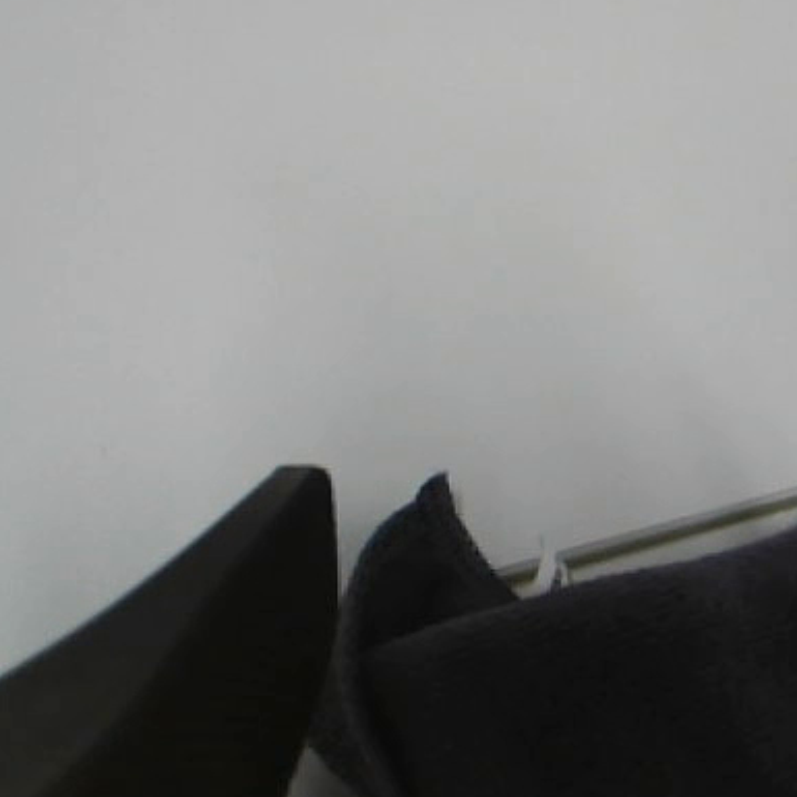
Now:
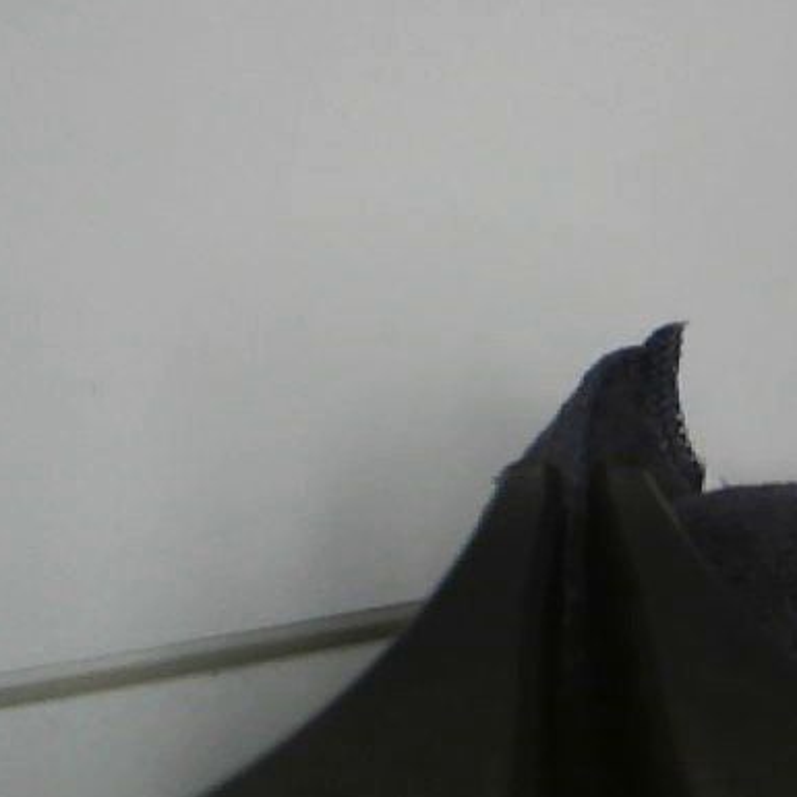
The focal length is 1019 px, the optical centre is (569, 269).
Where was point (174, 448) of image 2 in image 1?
[173, 485]
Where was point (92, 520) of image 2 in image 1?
[115, 553]
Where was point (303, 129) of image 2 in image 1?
[248, 177]
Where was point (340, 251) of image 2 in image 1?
[292, 293]
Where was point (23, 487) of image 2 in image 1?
[56, 531]
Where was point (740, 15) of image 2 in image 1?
[633, 18]
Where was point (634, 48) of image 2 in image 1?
[538, 64]
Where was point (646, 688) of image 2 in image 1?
on the gripper
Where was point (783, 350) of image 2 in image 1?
[670, 347]
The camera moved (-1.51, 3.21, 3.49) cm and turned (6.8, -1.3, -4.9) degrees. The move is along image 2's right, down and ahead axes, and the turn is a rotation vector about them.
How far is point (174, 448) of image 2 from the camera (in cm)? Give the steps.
Match in image 1: (173, 485)
Lens distortion: small
With the camera's turn undone = (173, 485) rotated by (-6.8, 1.3, 4.9) degrees = (165, 578)
Shift in y = 578 − 448 = 130 px
Pixels from centre = 578 − 269 = 309 px
Depth = (focal length × move down − pixels from centre × move ahead) ÷ shift = (1019 × 3.21 − 309 × 3.49) ÷ 130 = (3270.99 − 1078.41) ÷ 130 = 2192.58 ÷ 130 = 16.9 cm
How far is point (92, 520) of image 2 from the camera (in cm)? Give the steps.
Match in image 1: (115, 553)
Lens distortion: small
With the camera's turn undone = (115, 553) rotated by (-6.8, 1.3, 4.9) degrees = (97, 644)
Shift in y = 644 − 520 = 124 px
Pixels from centre = 644 − 269 = 375 px
Depth = (focal length × move down − pixels from centre × move ahead) ÷ shift = (1019 × 3.21 − 375 × 3.49) ÷ 124 = (3270.99 − 1308.75) ÷ 124 = 1962.24 ÷ 124 = 15.8 cm
